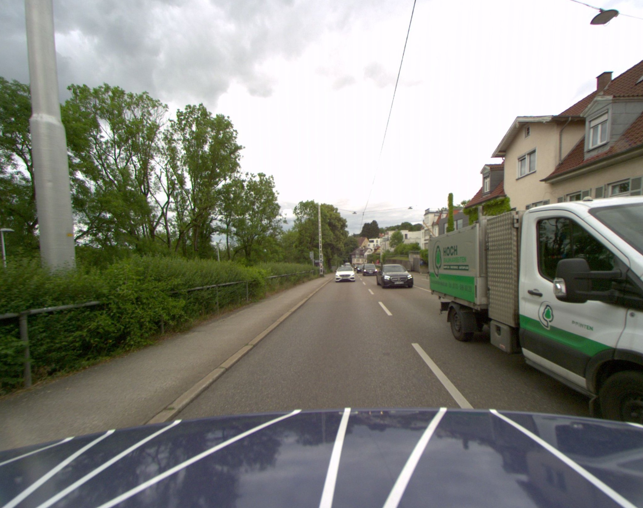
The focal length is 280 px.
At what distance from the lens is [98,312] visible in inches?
186

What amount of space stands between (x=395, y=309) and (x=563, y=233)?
6926 mm

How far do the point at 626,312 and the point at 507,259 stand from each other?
142cm

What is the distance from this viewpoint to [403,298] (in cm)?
1279

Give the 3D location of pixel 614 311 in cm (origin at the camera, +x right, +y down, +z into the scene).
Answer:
(251, 49, 217)

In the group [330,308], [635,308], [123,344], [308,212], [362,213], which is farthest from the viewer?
[308,212]

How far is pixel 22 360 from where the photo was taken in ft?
12.2

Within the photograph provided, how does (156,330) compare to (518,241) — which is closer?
(518,241)

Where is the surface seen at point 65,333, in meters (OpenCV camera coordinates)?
(-3.60, 1.14, 4.34)

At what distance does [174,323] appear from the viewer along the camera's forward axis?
6.67 metres

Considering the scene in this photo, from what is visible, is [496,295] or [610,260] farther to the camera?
[610,260]

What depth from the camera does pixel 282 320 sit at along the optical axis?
27.6ft

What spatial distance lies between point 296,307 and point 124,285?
593 cm

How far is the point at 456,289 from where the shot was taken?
5024mm

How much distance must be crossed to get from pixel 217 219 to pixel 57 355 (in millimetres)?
40338

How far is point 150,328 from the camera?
569cm

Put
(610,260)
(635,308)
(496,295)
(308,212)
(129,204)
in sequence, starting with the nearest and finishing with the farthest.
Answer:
(635,308) < (496,295) < (610,260) < (129,204) < (308,212)

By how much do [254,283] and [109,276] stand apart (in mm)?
7035

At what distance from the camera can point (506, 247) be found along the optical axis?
365 centimetres

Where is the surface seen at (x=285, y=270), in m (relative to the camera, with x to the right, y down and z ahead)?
(-2.17, 1.10, 18.16)

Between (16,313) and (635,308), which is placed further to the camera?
(16,313)

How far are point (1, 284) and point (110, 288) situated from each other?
143 centimetres

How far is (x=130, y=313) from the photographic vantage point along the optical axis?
5359 millimetres
